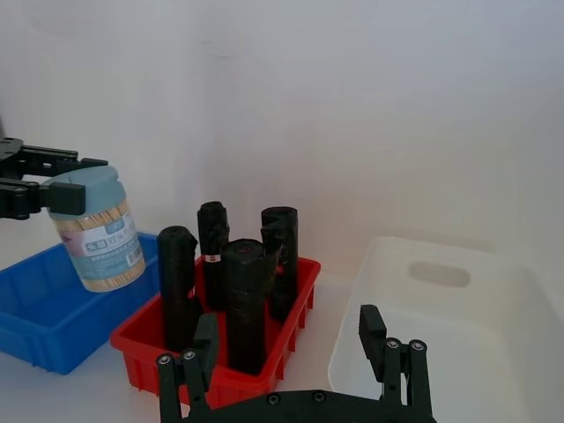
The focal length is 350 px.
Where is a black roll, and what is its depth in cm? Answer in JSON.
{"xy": [177, 244], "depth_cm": 36.6}
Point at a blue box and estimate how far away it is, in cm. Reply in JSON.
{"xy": [33, 286], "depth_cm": 50.4}
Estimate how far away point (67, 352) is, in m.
0.386
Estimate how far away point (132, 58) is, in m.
0.611
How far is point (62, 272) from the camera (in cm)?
54.4
